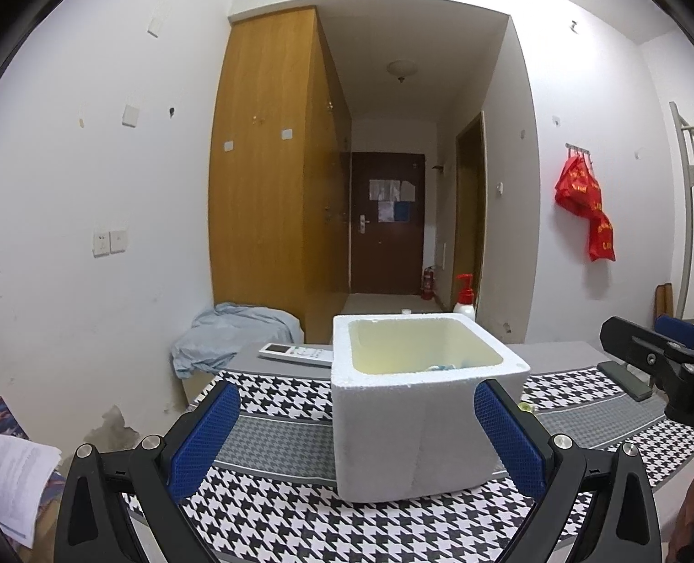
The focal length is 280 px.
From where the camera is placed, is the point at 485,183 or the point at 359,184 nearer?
the point at 485,183

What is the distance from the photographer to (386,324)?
351 millimetres

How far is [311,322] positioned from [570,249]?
1.612 m

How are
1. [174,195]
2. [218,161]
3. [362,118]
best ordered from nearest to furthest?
[174,195] < [218,161] < [362,118]

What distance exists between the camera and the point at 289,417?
385mm

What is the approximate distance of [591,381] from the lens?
39.2cm

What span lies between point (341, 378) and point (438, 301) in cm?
354.5

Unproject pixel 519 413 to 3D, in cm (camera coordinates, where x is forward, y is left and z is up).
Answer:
(7.3, -5.7, -4.3)

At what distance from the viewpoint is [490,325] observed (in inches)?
73.50

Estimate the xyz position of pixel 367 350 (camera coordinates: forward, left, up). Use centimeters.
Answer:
(35.4, -2.6, -8.8)

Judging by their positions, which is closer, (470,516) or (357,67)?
(470,516)

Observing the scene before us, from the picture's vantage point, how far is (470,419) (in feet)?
0.657

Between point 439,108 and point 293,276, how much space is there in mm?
2952

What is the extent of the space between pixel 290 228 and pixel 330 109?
1.255 m

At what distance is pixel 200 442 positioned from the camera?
0.070 m

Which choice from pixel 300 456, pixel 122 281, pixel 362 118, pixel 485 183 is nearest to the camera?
pixel 300 456

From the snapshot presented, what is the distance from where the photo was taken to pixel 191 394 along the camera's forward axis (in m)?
1.142

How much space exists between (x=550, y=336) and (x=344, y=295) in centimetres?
239.1

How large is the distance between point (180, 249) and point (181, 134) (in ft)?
1.972

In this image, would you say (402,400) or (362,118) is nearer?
(402,400)

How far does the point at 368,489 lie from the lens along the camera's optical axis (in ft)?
0.726

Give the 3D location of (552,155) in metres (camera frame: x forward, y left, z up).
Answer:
(1.113, -1.100, 0.710)

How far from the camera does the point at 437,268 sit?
11.907 ft
